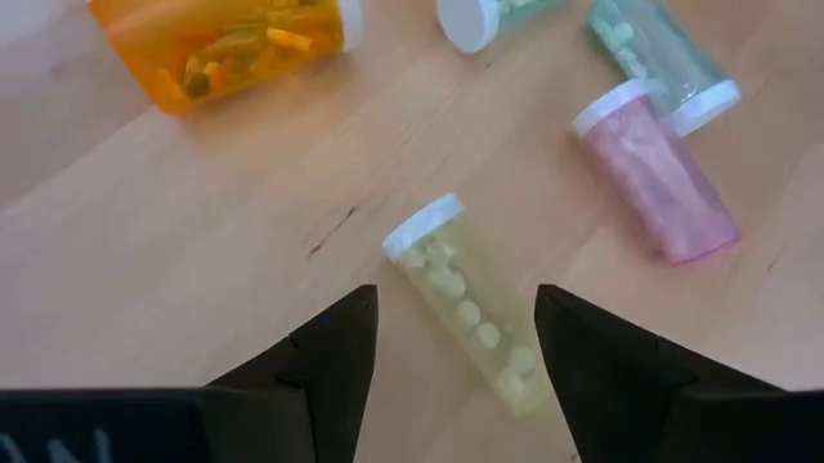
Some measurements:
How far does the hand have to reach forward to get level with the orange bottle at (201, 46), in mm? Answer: approx. 44 mm
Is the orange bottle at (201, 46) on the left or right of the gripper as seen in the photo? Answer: left
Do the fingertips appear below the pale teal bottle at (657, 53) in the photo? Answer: yes
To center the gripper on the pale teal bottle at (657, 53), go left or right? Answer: right
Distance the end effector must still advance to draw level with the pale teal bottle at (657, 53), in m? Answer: approx. 0.077 m
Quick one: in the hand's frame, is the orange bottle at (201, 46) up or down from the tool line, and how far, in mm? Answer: up 67 mm
